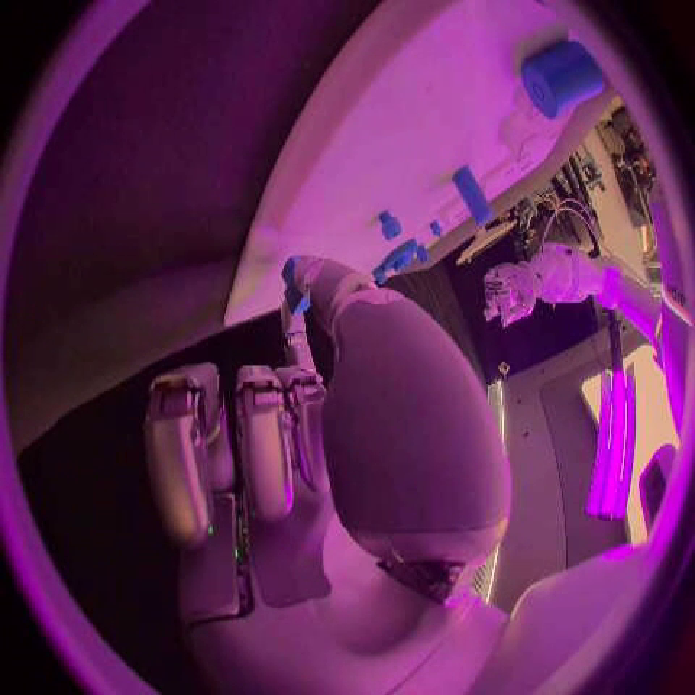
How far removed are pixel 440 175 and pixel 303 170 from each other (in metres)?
0.103

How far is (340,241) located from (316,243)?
26 millimetres

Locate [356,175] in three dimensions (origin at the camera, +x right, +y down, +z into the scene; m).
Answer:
(0.007, -0.066, 0.079)

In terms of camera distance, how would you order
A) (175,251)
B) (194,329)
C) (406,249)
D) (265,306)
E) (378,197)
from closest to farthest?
(175,251) → (378,197) → (194,329) → (265,306) → (406,249)

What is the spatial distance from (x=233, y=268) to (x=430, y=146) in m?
0.133

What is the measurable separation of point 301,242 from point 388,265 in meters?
0.185

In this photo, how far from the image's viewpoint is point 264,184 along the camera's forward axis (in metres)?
0.076

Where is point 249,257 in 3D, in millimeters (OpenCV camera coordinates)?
(-57, -45, 107)

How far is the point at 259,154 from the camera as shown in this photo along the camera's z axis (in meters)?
0.061

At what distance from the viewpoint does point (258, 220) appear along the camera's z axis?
88 millimetres

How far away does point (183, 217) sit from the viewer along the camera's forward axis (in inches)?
2.43

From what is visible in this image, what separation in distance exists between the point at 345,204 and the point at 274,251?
5.2 cm

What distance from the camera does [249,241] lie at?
9.7 centimetres

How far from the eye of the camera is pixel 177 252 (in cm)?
7.4

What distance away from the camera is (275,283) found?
0.155 metres

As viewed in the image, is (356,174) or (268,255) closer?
(356,174)

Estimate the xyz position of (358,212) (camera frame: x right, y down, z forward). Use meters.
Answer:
(0.010, -0.066, 0.108)

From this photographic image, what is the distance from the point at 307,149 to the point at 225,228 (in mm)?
54

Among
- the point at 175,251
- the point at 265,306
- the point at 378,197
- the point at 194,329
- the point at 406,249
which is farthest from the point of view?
the point at 406,249

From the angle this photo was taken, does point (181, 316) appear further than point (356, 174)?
Yes

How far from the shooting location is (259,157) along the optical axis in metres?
0.062

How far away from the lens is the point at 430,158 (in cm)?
8.6

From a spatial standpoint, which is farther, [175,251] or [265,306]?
[265,306]
